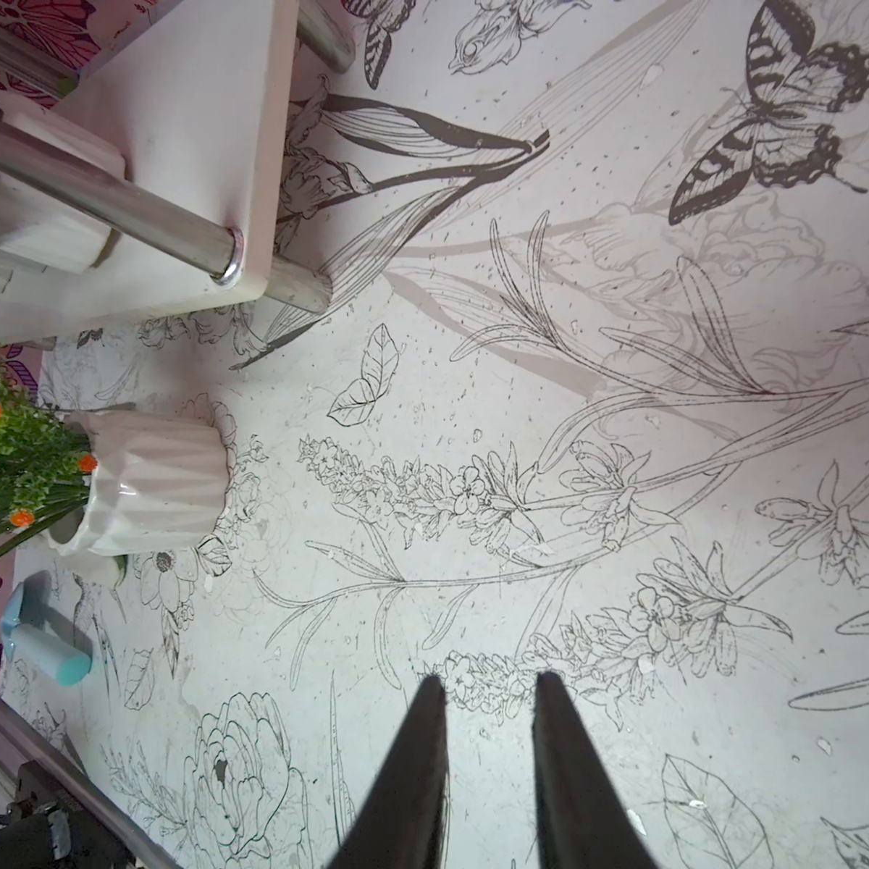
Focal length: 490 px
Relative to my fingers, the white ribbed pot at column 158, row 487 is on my left.
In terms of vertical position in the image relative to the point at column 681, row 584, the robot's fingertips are further down.
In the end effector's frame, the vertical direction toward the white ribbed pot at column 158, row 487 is down.
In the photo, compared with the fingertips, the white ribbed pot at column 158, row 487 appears higher.
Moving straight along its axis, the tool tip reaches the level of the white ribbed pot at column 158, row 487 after 202 millimetres.
